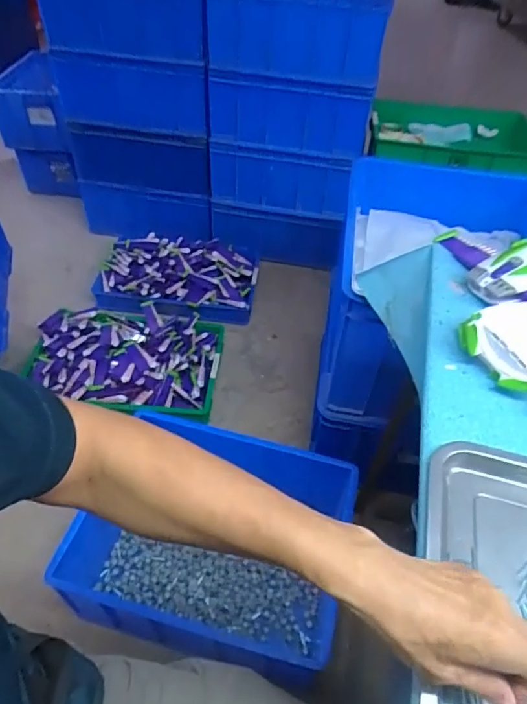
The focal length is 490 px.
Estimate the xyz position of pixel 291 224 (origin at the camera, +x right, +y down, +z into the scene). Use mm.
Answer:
(100, -452, 1756)

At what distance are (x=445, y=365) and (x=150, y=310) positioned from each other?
110.4cm

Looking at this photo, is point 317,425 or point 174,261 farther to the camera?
point 174,261

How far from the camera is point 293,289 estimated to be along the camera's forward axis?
180.0cm

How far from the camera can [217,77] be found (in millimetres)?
1467

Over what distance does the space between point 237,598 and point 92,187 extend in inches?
58.45

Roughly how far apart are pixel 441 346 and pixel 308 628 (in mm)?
740

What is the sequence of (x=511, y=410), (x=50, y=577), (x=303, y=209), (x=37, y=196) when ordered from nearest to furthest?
(x=511, y=410)
(x=50, y=577)
(x=303, y=209)
(x=37, y=196)

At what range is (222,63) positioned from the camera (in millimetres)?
1508

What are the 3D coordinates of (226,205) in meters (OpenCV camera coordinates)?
(-0.132, -0.518, 1.747)

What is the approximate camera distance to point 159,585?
3.512 feet

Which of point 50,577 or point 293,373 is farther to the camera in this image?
point 293,373

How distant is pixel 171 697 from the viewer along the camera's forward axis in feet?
1.557

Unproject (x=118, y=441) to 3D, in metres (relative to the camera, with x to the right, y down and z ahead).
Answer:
(-0.107, 0.066, 0.364)

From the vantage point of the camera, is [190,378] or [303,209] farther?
[303,209]

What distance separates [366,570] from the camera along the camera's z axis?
1.061ft

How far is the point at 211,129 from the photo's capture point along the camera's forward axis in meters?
1.502

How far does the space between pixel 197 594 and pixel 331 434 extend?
0.449m

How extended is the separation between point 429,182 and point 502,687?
1158 millimetres

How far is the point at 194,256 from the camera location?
1686 millimetres

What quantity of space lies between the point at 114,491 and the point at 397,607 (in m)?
0.211

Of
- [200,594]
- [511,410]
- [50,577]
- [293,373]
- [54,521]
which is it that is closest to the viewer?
[511,410]

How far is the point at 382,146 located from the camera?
1.442 m
